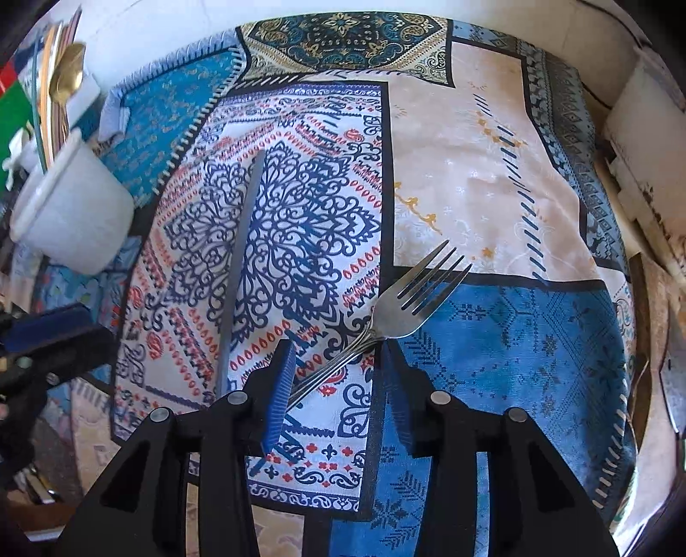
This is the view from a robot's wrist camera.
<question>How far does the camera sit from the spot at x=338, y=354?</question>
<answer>approx. 126 mm</answer>
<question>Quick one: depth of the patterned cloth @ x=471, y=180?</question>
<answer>approx. 155 mm</answer>
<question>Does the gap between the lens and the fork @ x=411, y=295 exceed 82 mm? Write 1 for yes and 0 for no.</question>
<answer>1</answer>
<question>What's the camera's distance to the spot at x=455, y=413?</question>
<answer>approx. 67 mm</answer>
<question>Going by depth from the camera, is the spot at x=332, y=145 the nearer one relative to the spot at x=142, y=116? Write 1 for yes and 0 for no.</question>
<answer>1</answer>
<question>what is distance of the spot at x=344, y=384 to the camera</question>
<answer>approx. 122 mm</answer>
